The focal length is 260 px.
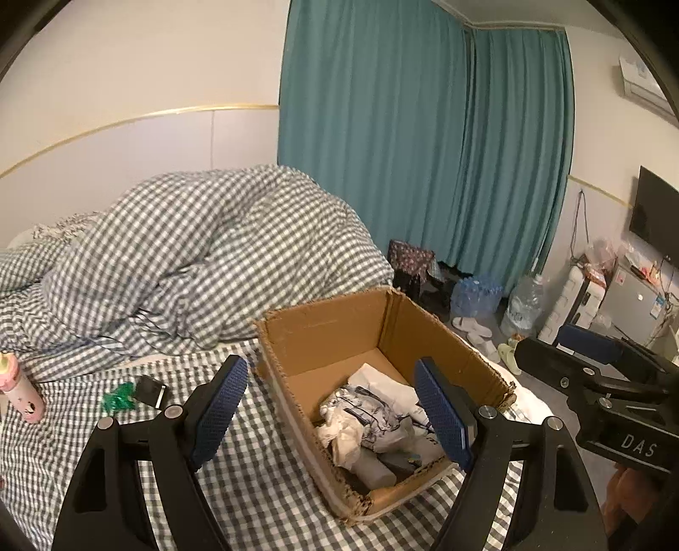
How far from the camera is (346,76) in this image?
111.5 centimetres

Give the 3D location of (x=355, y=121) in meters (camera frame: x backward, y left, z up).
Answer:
(-1.308, -0.157, 0.998)

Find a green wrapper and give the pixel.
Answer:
(119, 396)

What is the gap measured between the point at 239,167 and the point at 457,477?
4.469ft

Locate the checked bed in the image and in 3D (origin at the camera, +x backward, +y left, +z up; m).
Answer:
(263, 475), at (-0.282, 0.089, -0.250)

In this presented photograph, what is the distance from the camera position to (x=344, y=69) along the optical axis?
3.559ft

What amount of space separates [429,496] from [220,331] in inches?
17.27

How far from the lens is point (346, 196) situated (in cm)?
157.0

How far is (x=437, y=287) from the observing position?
1.911 meters

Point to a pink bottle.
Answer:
[21,388]

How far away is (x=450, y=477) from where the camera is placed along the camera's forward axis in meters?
0.266

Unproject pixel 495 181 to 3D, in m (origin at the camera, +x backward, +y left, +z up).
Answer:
(-1.667, -1.346, 0.883)

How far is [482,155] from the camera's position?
5.511ft

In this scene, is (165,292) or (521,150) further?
(521,150)

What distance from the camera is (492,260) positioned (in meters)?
1.885

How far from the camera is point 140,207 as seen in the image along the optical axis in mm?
358

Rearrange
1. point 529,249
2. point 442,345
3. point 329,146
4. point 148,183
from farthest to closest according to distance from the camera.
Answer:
point 529,249
point 329,146
point 148,183
point 442,345

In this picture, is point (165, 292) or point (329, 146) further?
point (329, 146)

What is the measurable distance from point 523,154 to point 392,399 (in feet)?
6.737

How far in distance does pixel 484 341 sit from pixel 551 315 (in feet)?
1.515
